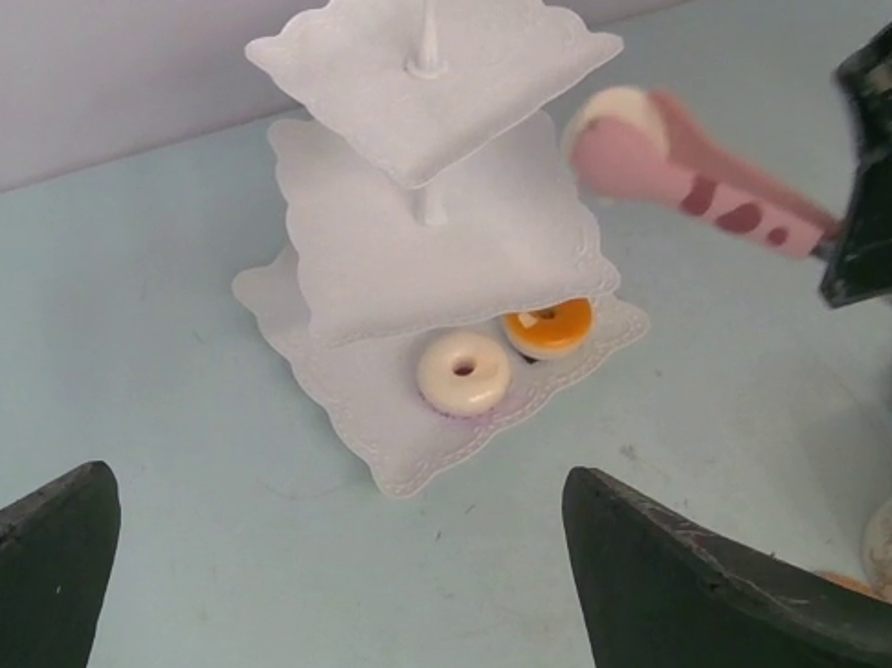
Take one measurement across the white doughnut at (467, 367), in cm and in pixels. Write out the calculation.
Real size ≈ 6.8 cm
Edges: (417, 374), (511, 374)
Size in the image = 511 - 417 = 94 px
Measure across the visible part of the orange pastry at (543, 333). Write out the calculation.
Real size ≈ 6.4 cm
Edges: (510, 341), (594, 322)
Size in the image = √((594 - 510)² + (341 - 322)²) = 86 px
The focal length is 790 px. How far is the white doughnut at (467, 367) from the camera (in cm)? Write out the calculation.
Distance from the camera = focal length × real size / size in the image = 790 × 6.8 / 94 = 57.1 cm
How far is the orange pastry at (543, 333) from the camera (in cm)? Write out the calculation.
Distance from the camera = focal length × real size / size in the image = 790 × 6.4 / 86 = 58.8 cm
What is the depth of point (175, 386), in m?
0.65
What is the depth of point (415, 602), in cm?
54.4
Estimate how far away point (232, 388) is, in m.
0.64
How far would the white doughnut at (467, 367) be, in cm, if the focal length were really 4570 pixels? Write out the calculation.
Distance from the camera = focal length × real size / size in the image = 4570 × 6.8 / 94 = 330.6 cm
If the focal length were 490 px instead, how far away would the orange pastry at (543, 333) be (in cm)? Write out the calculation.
Distance from the camera = focal length × real size / size in the image = 490 × 6.4 / 86 = 36.5 cm
